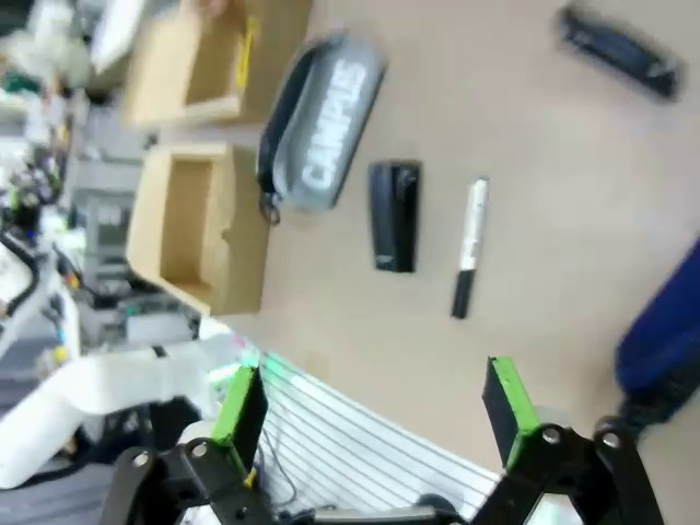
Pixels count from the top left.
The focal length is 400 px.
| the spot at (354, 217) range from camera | 0.465 m |
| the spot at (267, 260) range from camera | 0.570 m |
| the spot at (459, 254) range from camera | 0.381 m |
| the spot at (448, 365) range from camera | 0.391 m |
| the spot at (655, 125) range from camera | 0.252 m |
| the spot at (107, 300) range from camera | 1.979 m |
